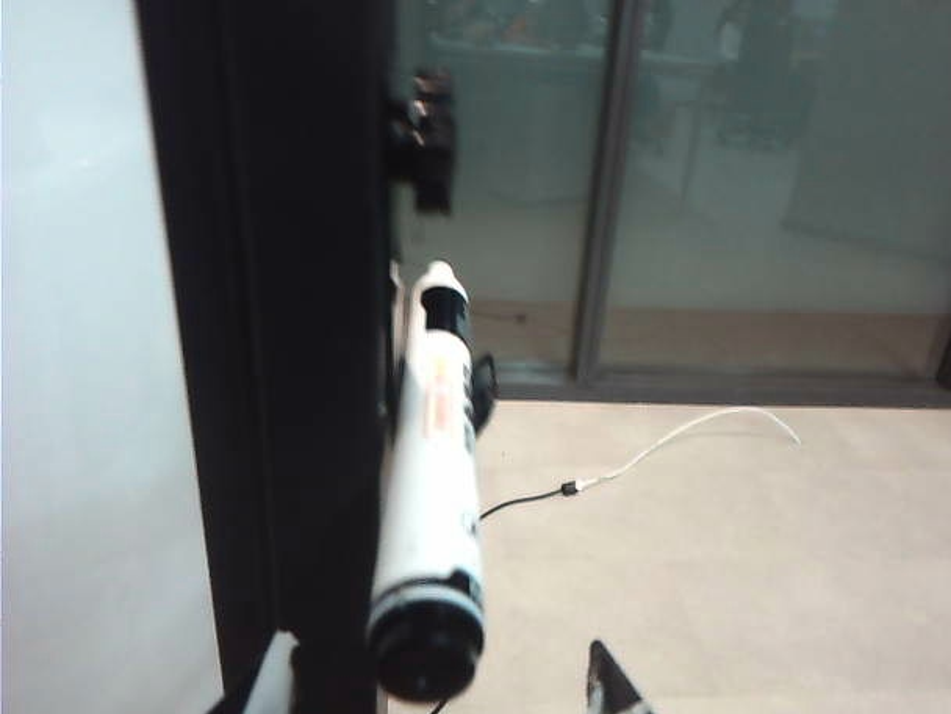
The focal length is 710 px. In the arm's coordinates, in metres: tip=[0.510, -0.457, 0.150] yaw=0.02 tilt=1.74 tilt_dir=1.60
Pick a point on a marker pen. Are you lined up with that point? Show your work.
Marker pen: pixel (427, 486)
Spot straight below the gripper: (443, 650)
Gap right in the picture ~ -0.006 m
Gap up in the picture ~ 0.019 m
Picture right, in the arm's axes = (cos(yaw), sin(yaw)) = (cos(0.02), sin(0.02)) = (1.000, 0.020)
Picture up, in the arm's axes = (-sin(yaw), cos(yaw)) = (-0.020, 1.000)
Move = gap right * picture right + gap up * picture up = -0.006 * (1.000, 0.020) + 0.019 * (-0.020, 1.000) = (-0.006, 0.019) m
Goal = tip + move = (0.510, -0.457) + (-0.006, 0.019) = (0.504, -0.438) m
Length of the move = sqrt((-0.006)**2 + 0.019**2) = 0.01992 m
Lined up (within 0.02 m)? 0.01992 < 0.02, so yes
